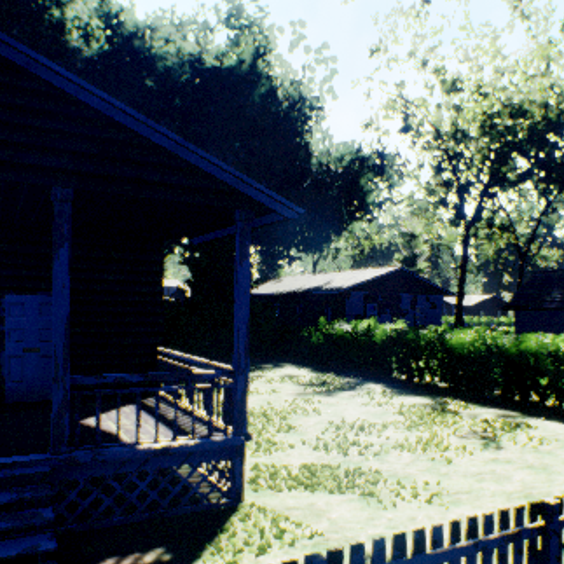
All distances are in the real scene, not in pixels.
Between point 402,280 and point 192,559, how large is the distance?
41.8 metres

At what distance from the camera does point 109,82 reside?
4148 centimetres

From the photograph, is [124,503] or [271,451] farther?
[271,451]

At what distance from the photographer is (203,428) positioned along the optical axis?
9.29m

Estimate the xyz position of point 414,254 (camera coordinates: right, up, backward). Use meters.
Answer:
(17.94, 3.54, -74.13)

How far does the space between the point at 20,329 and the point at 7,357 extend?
1.97 feet

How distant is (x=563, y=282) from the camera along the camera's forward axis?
104ft

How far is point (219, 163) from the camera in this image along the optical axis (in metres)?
7.78

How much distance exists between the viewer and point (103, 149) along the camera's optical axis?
7.73 metres

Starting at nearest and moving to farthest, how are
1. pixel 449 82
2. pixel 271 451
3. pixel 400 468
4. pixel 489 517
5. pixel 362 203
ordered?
pixel 489 517 < pixel 400 468 < pixel 271 451 < pixel 449 82 < pixel 362 203

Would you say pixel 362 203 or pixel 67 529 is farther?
pixel 362 203

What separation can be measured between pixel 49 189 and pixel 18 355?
544 centimetres

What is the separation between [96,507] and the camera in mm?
8341

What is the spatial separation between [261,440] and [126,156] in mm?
7253

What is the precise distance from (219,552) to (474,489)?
470 cm

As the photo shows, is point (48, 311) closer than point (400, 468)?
No

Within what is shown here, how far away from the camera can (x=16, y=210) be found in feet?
30.8

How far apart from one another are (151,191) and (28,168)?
1485 millimetres

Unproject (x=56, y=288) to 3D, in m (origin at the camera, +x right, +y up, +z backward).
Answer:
(-2.84, -0.12, -7.40)

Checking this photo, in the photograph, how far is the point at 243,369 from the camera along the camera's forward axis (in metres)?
8.47

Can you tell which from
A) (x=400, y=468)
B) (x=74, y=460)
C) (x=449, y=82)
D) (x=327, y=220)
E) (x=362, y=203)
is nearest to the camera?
(x=74, y=460)

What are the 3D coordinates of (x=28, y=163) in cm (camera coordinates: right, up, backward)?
(-309, 143, -733)

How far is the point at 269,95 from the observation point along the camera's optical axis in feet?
140
